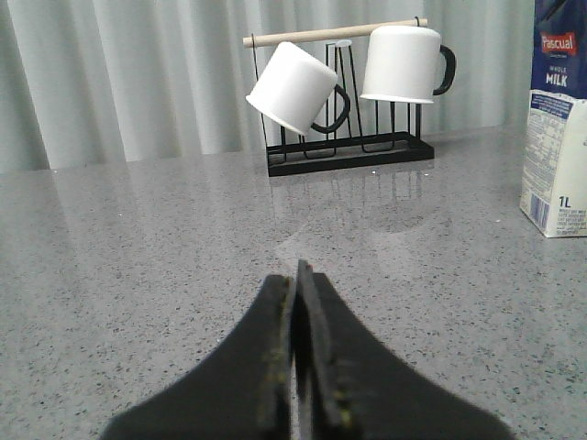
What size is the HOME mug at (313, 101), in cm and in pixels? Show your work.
Real span: about 12.5 cm
Endpoints: (264, 70), (344, 120)
Span in pixels = sqrt((344 - 264)^2 + (120 - 70)^2) = 94 px
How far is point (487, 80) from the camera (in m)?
0.756
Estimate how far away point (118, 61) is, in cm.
72.5
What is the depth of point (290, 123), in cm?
55.5
